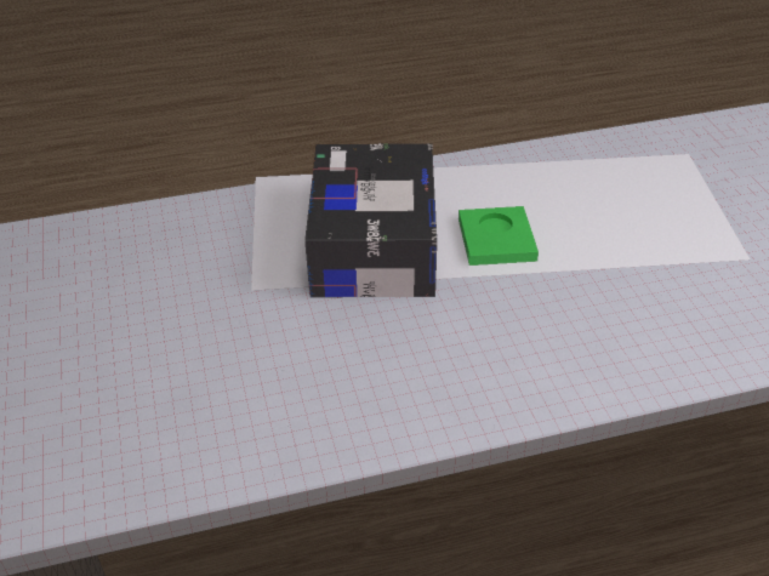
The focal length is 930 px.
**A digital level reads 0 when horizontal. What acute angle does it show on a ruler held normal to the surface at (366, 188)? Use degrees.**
Roughly 90°

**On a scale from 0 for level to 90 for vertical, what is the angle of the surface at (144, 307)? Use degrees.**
Roughly 0°

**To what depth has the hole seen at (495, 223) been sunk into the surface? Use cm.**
Roughly 0.8 cm

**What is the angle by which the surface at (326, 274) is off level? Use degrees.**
Roughly 90°

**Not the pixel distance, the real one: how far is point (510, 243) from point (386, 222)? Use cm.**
Roughly 17.6 cm

